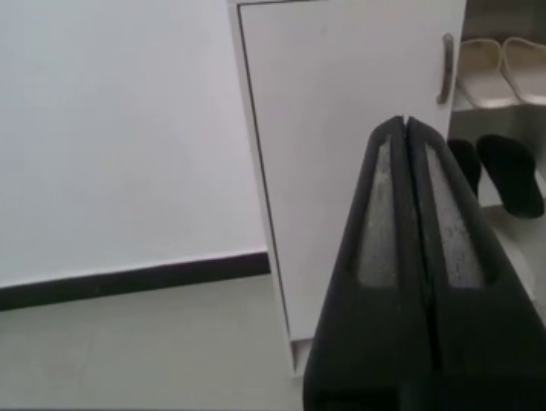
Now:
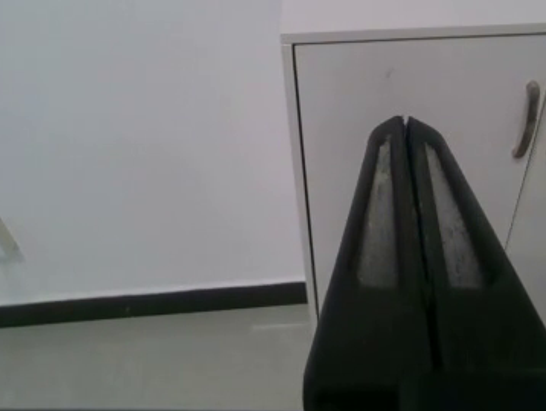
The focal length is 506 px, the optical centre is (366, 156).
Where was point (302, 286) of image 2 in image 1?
[265, 257]
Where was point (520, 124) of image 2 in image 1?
[440, 74]
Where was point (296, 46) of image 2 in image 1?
[241, 6]
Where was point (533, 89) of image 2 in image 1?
[448, 41]
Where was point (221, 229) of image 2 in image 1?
[185, 203]
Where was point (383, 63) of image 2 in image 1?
[317, 20]
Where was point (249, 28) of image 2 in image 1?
[201, 6]
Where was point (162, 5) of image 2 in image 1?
out of view
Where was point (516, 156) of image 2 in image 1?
[439, 102]
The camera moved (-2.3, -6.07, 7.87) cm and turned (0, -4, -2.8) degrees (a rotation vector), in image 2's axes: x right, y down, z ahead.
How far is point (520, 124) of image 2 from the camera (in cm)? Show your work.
Match in image 1: (440, 74)
Lens distortion: small
With the camera's turn undone = (440, 74) rotated by (0, 4, 2.8) degrees = (480, 78)
Parallax in y = 78 - 124 = -46 px
Pixels from centre = 78 - 156 = -78 px
Depth = (focal length · move down - pixels from centre · move ahead) / parallax = (506 · (-6.07) - (-78) · 7.87) / (-46) = (-3071.42 - (-613.86)) / (-46) = -2457.56 / (-46) = 53.4 cm
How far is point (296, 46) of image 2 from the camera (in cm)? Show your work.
Match in image 1: (241, 6)
Lens distortion: small
With the camera's turn undone = (241, 6) rotated by (0, 4, 2.8) degrees = (285, 3)
Parallax in y = 3 - 46 = -43 px
Pixels from centre = 3 - 156 = -153 px
Depth = (focal length · move down - pixels from centre · move ahead) / parallax = (506 · (-6.07) - (-153) · 7.87) / (-43) = (-3071.42 - (-1204.11)) / (-43) = -1867.31 / (-43) = 43.4 cm
